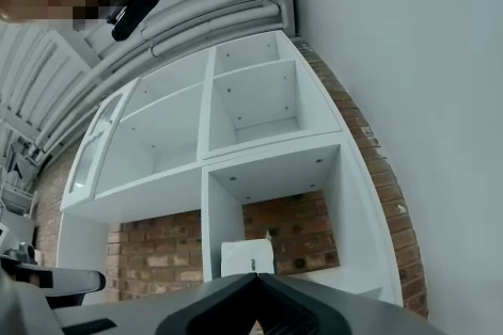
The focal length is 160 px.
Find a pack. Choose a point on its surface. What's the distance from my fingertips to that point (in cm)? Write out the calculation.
Where the fingertips would meet: pixel (252, 267), depth ≈ 10.7 cm
Pack: pixel (246, 258), depth ≈ 21.6 cm
Forward = object depth - fingertip depth = 21.6 - 10.7 = 10.9 cm
Right of the fingertips ≈ -1.7 cm
Down from the fingertips ≈ 4.1 cm
Distance = sqrt(forward^2 + right^2 + down^2) = sqrt(10.9^2 + (-1.7)^2 + 4.1^2) = 11.8 cm
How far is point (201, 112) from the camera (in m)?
0.36
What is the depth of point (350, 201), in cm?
27.0
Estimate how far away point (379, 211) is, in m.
0.22
